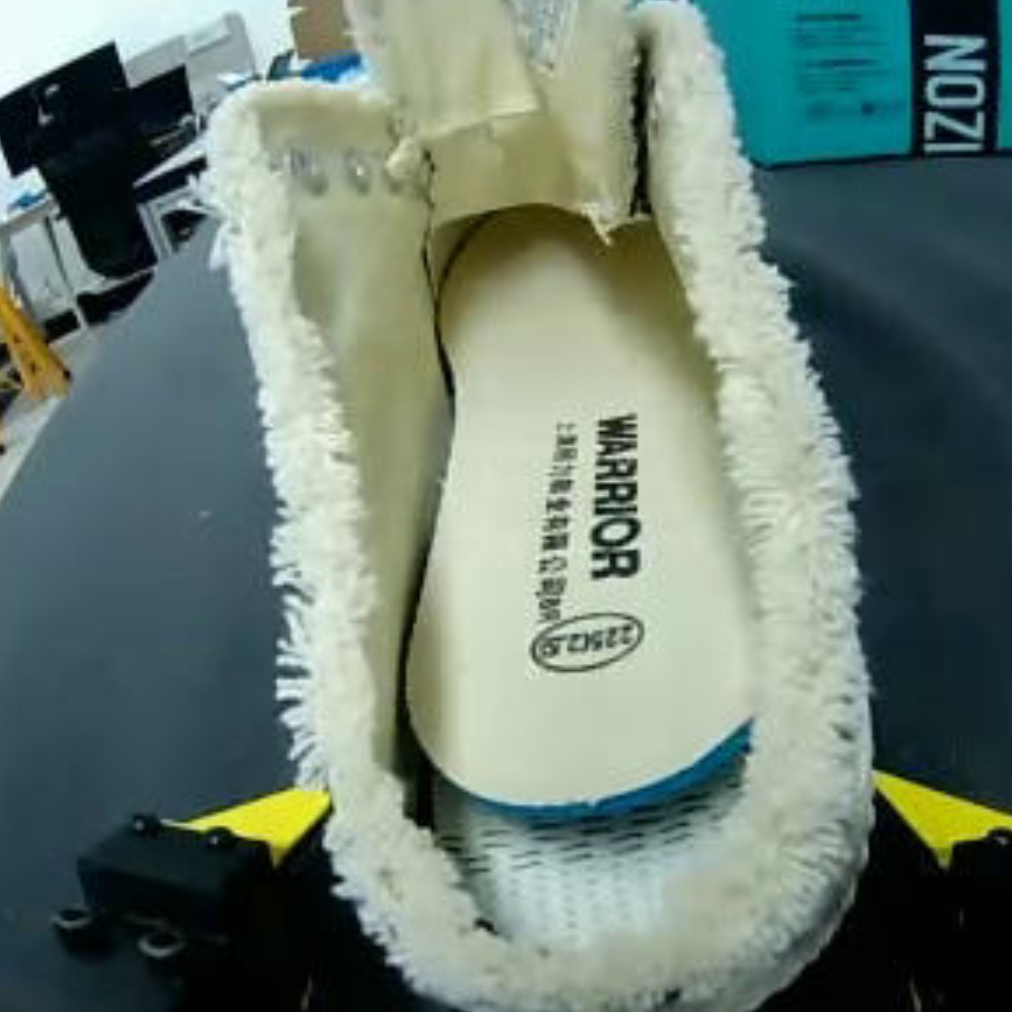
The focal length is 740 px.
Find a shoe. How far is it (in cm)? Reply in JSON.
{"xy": [565, 562], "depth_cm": 10.4}
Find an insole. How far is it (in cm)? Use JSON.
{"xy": [579, 684], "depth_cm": 9.0}
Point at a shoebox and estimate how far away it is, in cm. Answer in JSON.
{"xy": [884, 26], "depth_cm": 29.5}
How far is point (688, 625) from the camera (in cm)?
9.2
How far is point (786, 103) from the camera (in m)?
0.322
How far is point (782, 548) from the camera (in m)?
0.080
